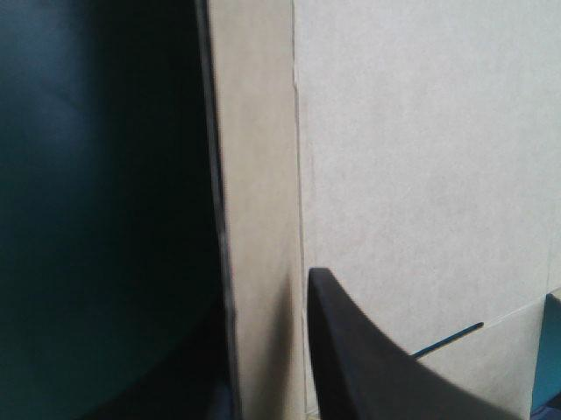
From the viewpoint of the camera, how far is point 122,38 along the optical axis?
132mm

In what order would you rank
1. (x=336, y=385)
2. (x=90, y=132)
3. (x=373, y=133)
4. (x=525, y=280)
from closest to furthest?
(x=336, y=385), (x=90, y=132), (x=373, y=133), (x=525, y=280)

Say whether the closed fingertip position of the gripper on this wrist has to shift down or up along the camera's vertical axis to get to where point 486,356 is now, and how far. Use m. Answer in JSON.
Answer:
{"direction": "down", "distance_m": 0.069}

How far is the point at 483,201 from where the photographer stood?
23.2 centimetres

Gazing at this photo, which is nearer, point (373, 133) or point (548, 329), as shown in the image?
point (373, 133)

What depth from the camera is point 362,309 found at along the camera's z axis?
20.7 cm

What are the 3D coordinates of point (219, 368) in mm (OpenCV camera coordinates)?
(-9, 30, 72)

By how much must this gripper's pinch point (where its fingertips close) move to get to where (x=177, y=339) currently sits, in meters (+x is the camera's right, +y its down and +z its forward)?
(-0.038, 0.025, 0.041)

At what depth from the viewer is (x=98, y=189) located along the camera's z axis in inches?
5.44

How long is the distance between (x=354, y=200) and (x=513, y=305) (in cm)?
14.5

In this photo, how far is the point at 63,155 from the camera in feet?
0.44

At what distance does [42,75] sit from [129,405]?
10.3 cm

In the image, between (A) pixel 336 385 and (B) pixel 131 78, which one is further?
(B) pixel 131 78

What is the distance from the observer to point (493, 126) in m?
0.22

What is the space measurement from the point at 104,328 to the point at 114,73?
0.09 m

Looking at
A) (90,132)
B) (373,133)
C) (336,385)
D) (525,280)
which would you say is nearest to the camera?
(336,385)

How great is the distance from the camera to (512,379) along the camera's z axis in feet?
0.92

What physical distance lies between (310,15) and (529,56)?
0.13 metres

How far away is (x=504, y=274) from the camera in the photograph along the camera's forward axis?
9.97 inches

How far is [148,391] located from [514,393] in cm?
29.8

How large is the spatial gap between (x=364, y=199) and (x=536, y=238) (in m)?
0.14

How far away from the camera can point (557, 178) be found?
0.26m

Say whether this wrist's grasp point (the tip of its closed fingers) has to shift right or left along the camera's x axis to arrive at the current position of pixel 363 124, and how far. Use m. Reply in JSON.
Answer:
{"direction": "right", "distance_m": 0.036}

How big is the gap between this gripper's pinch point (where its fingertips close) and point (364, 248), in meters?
0.09

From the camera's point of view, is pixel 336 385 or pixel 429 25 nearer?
pixel 336 385

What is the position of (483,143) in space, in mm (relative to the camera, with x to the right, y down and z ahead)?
(105, -23, 223)

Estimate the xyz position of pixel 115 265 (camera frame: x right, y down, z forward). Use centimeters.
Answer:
(-5.4, 2.6, 14.5)
